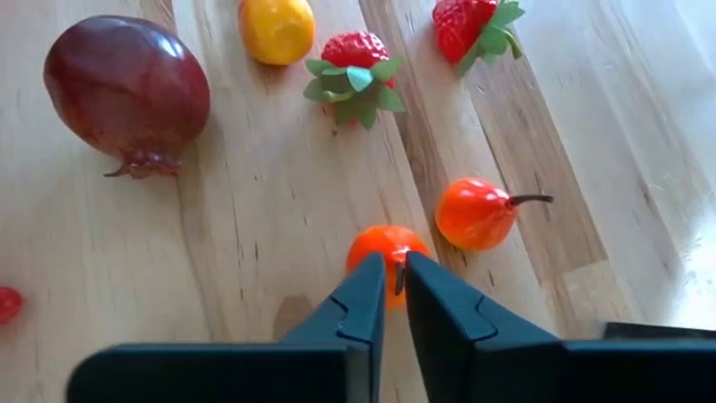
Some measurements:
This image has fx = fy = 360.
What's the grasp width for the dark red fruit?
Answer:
Around 1.7 inches
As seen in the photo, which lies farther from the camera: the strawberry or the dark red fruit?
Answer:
The strawberry
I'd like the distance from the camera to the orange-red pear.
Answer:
Around 5.7 inches
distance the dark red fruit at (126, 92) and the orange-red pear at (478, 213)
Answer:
Around 5.1 inches
